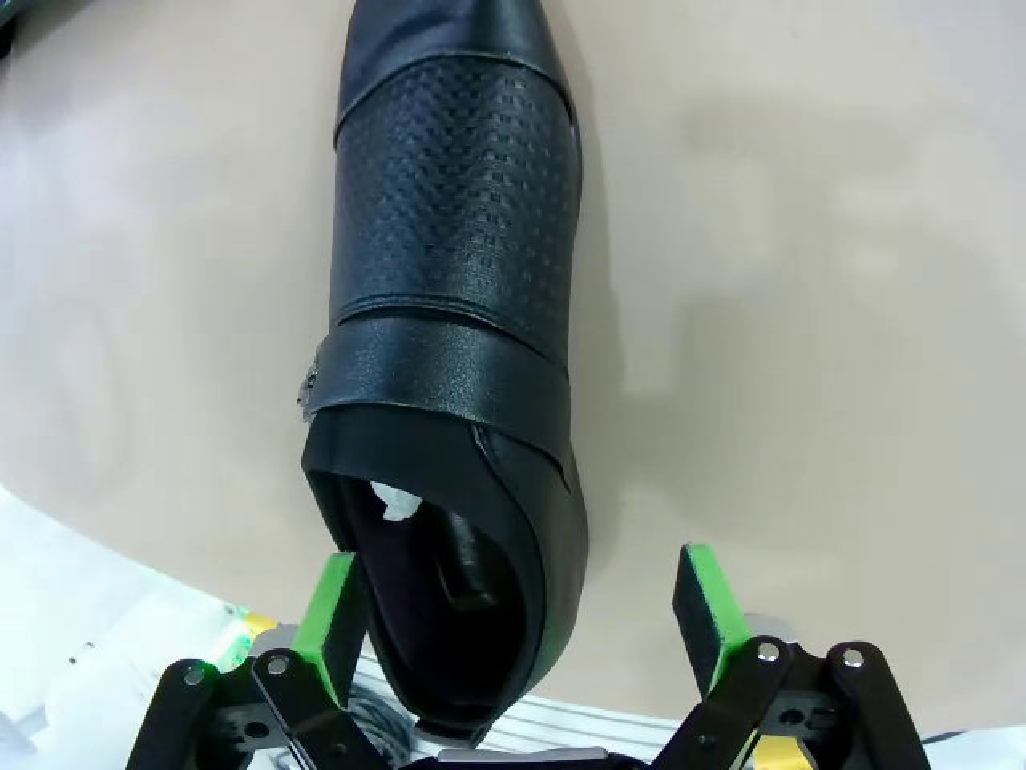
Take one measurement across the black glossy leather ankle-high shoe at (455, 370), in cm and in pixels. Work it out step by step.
Physical size ≈ 7.1 cm
Edges: (311, 373), (566, 369)
Size in the image = √((566 - 311)² + (373 - 369)²) = 255 px
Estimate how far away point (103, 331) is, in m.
0.300
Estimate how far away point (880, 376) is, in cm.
17.9
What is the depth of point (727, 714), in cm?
7.5
